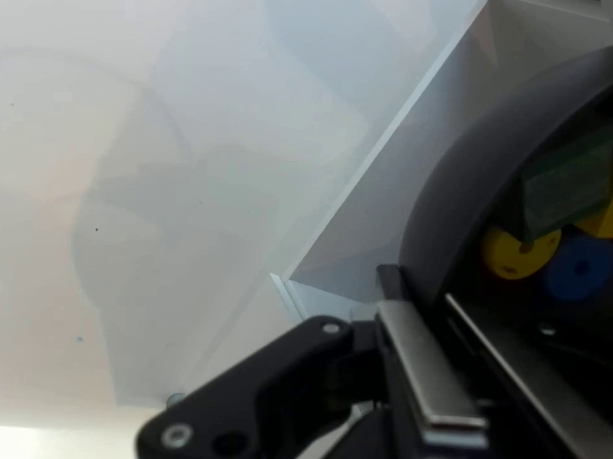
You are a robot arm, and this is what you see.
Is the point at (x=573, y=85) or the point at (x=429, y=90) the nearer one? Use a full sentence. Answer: Of the point at (x=573, y=85) and the point at (x=429, y=90), the one in front from the camera's view is the point at (x=573, y=85).
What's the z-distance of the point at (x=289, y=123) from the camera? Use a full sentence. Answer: The point at (x=289, y=123) sits 14.7 inches from the camera.
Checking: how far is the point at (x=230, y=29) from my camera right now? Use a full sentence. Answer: Along the camera's viewing axis, the point at (x=230, y=29) is 12.5 inches out.
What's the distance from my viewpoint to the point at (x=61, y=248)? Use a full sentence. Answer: From where the picture was taken, the point at (x=61, y=248) is about 14.2 inches away.
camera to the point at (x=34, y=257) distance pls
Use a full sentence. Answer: The estimated depth of the point at (x=34, y=257) from the camera is 14.1 inches.
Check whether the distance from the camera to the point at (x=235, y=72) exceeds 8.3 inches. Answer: Yep.
